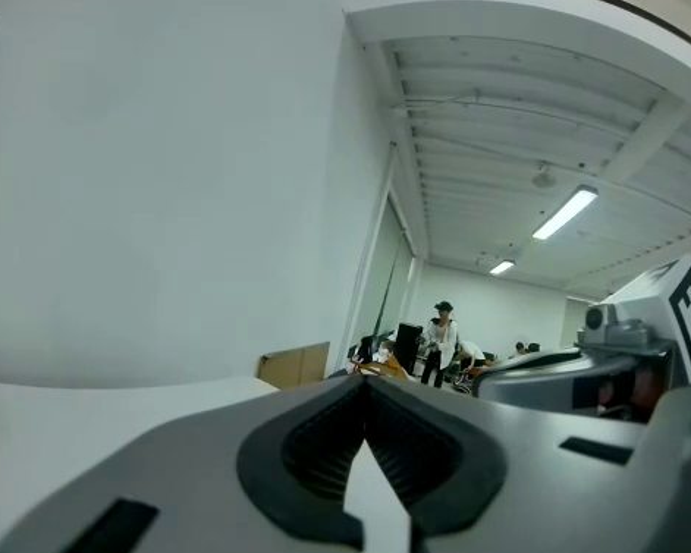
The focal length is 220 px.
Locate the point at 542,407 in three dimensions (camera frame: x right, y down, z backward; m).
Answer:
(0.112, 0.078, -0.090)

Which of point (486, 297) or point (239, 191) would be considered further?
point (486, 297)

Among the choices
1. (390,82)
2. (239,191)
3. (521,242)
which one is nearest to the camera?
(239,191)

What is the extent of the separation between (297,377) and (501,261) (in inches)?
165.08

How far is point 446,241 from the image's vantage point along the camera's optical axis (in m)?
4.00

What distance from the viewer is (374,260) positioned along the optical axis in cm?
258.9

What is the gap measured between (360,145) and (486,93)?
104.4 centimetres

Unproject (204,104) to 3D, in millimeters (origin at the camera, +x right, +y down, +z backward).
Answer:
(-373, -435, -435)

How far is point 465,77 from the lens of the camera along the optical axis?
1053 mm

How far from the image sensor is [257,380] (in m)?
0.60

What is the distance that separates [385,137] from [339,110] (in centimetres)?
76.7

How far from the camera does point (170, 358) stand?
1.690 feet

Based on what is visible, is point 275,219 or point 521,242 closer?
point 275,219

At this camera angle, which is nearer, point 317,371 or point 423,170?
point 317,371

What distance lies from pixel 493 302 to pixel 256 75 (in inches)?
189.31

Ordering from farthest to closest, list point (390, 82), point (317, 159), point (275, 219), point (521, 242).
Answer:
point (521, 242), point (390, 82), point (317, 159), point (275, 219)

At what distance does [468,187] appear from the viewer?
228.2 centimetres

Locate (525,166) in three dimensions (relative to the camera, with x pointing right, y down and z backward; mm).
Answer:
(1728, -1068, -1599)

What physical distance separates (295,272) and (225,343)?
41.7cm

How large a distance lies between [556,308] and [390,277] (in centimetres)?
378.8

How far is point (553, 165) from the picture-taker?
1.40 m

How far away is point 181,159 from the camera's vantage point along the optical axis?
17.23 inches

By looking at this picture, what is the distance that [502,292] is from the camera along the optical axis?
3.83 m
